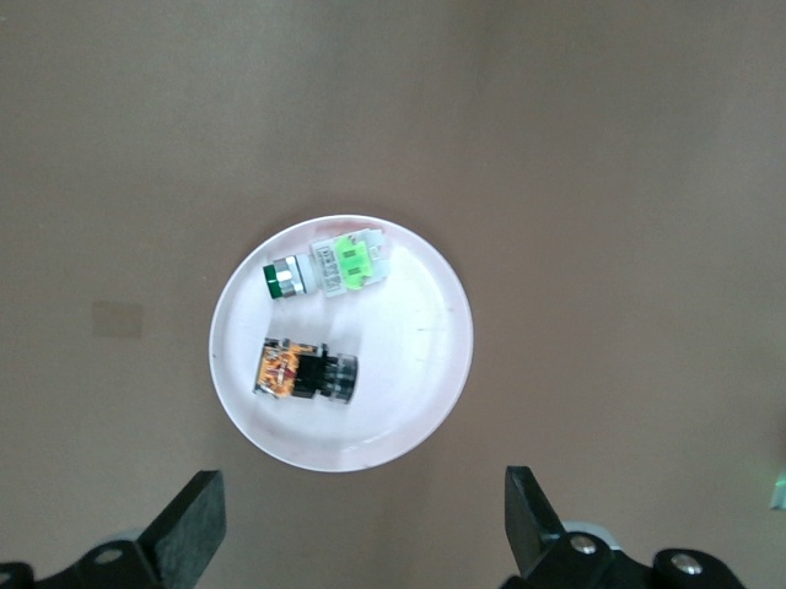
(1) Quick one: gripper-relative move to the orange switch, all three components? Answer in cm.
Solution: left: 4.8 centimeters / up: 0.2 centimeters / forward: 15.3 centimeters
(2) Sideways distance, fingertips to the plate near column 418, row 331? Answer in cm.
Solution: right: 2.6 centimeters
(3) Report the plate's offset above or below the gripper's aim line in the tool frame. Answer in cm.
Solution: up: 2.1 centimeters
